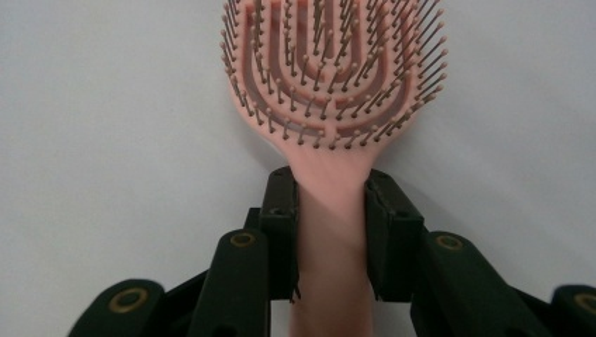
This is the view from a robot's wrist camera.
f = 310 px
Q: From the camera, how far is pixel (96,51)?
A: 11.5 cm
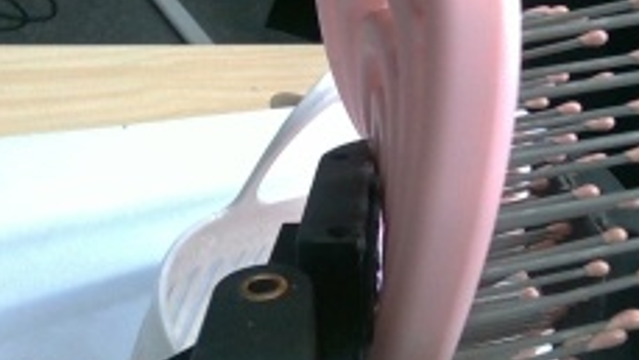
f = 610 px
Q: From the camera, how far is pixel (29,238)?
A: 26.2 cm
